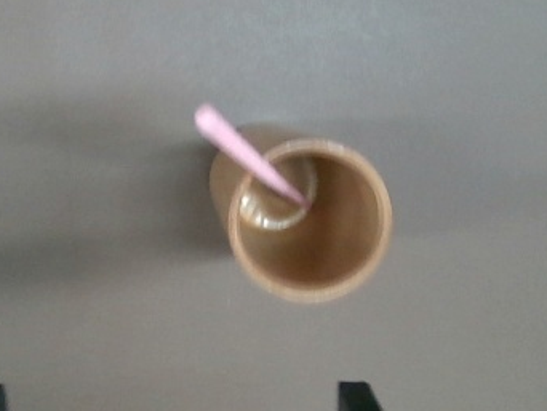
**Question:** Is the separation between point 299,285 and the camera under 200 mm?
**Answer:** no

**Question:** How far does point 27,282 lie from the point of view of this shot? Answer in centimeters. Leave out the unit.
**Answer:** 41.3

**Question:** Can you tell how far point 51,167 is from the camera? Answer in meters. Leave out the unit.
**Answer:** 0.401

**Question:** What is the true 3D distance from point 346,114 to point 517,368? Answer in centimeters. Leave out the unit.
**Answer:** 23.4

